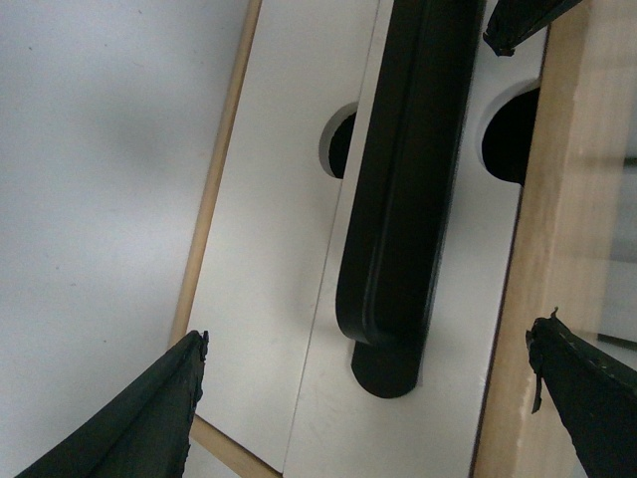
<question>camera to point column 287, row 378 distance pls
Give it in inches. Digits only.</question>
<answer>6.9</answer>
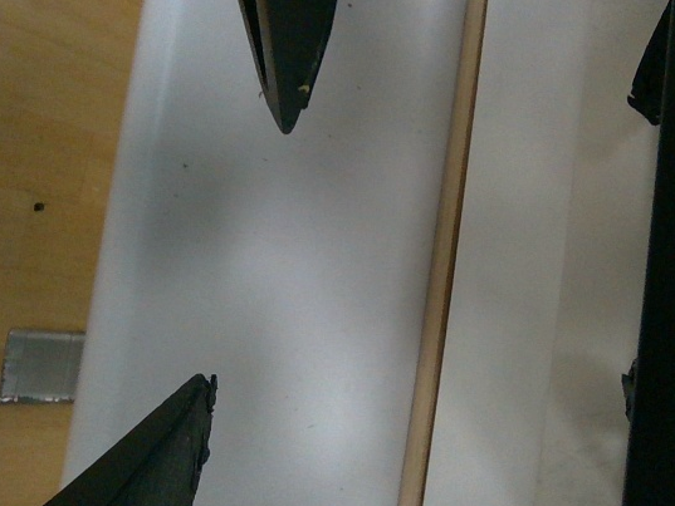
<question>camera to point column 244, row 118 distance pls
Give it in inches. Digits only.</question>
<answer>8.0</answer>
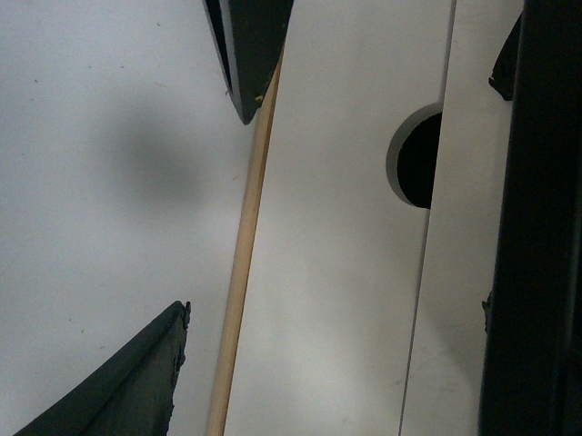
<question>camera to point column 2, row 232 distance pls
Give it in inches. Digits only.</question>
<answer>5.8</answer>
